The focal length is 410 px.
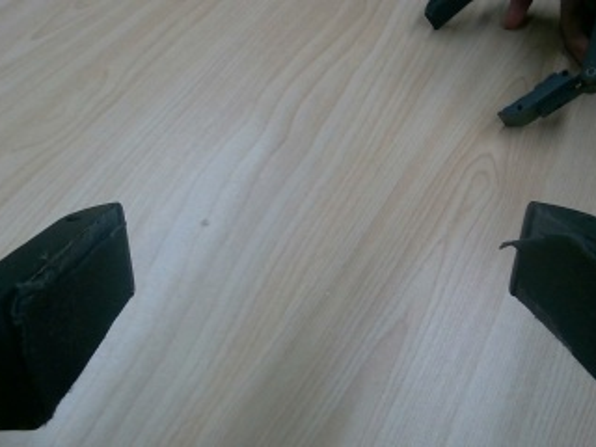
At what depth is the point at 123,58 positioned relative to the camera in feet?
0.875

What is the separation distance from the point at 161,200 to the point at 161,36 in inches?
5.18

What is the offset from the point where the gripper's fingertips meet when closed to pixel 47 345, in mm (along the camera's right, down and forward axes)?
(-47, 17, -50)

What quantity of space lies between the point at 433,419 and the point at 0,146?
0.273m

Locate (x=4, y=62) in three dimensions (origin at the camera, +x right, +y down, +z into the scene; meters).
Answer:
(-0.192, -0.105, 0.259)

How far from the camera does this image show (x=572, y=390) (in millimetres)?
189

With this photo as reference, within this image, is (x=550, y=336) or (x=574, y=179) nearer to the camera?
(x=550, y=336)

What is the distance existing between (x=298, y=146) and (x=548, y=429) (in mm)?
189

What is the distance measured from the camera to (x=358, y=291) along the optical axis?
0.672 ft

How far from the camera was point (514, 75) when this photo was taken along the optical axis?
0.918 ft

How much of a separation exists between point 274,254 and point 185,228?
0.050 meters

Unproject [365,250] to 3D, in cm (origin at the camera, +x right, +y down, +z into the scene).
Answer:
(3.6, 1.4, 21.5)

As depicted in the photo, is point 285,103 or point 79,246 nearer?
point 79,246

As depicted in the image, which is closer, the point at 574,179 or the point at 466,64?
the point at 574,179

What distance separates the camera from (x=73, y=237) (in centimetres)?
7.3

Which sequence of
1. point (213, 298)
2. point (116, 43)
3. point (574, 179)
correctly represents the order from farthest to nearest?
point (116, 43), point (574, 179), point (213, 298)

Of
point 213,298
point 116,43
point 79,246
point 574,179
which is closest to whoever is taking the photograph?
point 79,246

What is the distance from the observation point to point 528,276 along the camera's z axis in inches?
3.41

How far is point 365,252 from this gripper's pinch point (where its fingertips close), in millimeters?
107

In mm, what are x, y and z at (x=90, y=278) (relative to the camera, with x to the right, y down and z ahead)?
(-38, 10, 74)

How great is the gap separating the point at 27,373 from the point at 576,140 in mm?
303

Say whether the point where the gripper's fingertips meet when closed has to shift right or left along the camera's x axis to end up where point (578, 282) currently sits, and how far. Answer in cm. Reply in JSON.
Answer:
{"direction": "right", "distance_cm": 4.2}

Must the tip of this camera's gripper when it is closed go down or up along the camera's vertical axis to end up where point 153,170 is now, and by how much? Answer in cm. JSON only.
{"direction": "up", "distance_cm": 3.2}

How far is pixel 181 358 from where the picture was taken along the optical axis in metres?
0.186

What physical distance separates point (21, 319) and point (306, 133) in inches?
8.17

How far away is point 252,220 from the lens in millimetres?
219

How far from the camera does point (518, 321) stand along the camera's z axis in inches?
7.97
